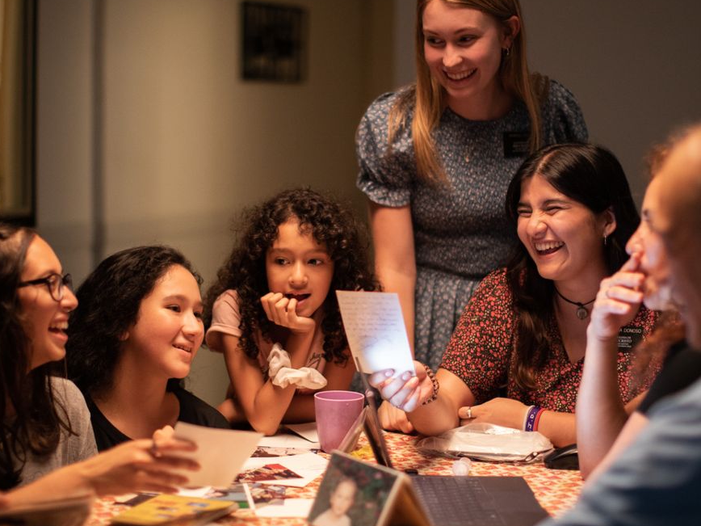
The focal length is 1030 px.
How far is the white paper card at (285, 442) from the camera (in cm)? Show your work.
Edge pixels: (260, 440), (319, 445)
Physical size ~ 13.3 cm
Size in pixels = sqrt((319 - 260)**2 + (445 - 440)**2) = 59 px
Depth = focal length * physical size / size in pixels = 1030 * 13.3 / 59 = 232.2 cm
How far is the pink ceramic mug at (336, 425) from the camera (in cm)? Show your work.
Edge pixels: (329, 390), (329, 453)
Physical size ~ 13.3 cm
Size in pixels = 453 - 390 = 63 px
Depth = focal length * physical size / size in pixels = 1030 * 13.3 / 63 = 217.4 cm
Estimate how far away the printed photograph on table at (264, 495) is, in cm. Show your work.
Edge pixels: (250, 492), (286, 488)
Physical size ~ 6.8 cm
Size in pixels = sqrt((286 - 250)**2 + (492 - 488)**2) = 36 px
Depth = focal length * physical size / size in pixels = 1030 * 6.8 / 36 = 194.6 cm
